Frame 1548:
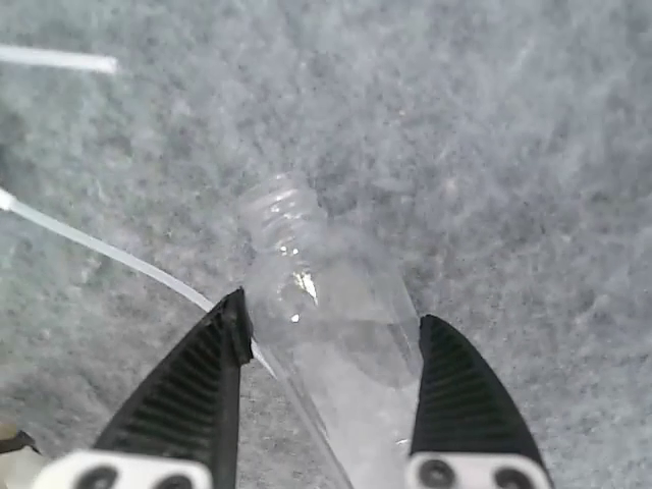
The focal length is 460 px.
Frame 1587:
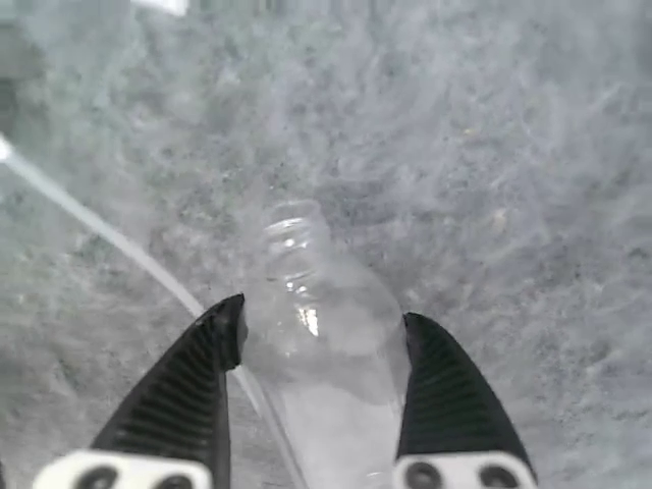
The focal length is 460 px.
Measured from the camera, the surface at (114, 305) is 14.5 centimeters away.
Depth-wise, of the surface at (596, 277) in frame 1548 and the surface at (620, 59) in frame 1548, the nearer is the surface at (620, 59) in frame 1548.
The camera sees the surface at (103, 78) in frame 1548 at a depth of 12.8 centimeters.
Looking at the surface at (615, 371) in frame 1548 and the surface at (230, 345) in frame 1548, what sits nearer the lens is the surface at (230, 345) in frame 1548.
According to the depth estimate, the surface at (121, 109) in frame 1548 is 13.1 centimeters from the camera.
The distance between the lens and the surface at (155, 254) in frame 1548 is 14.8 centimeters.
